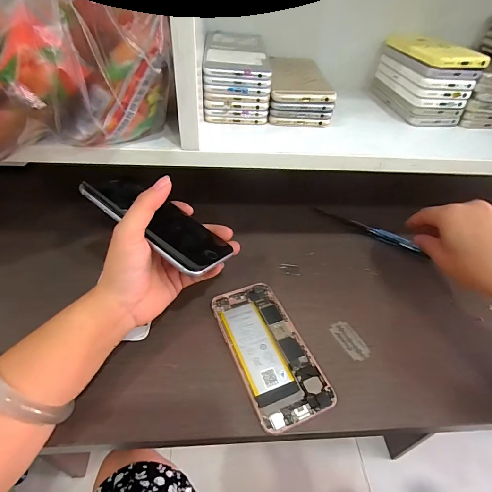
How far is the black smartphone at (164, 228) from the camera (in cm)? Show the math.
Edge pixels: (82, 182), (205, 273)
True span across the view ≈ 13.7 cm
Span in pixels = sqrt((205 - 82)^2 + (273 - 182)^2) = 153 px
Focal length ≈ 310 px
Distance from the camera = focal length * true span / span in pixels = 310 * 13.7 / 153 = 27.8 cm
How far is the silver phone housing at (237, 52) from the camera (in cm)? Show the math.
Edge pixels: (202, 61), (270, 68)
True span across the view ≈ 7.4 cm
Span in pixels = sqrt((270 - 202)^2 + (68 - 61)^2) = 68 px
Distance from the camera = focal length * true span / span in pixels = 310 * 7.4 / 68 = 33.7 cm
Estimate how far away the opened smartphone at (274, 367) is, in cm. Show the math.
Edge pixels: (239, 288), (303, 422)
True span across the view ≈ 13.8 cm
Span in pixels = sqrt((303 - 239)^2 + (422 - 288)^2) = 148 px
Distance from the camera = focal length * true span / span in pixels = 310 * 13.8 / 148 = 28.9 cm
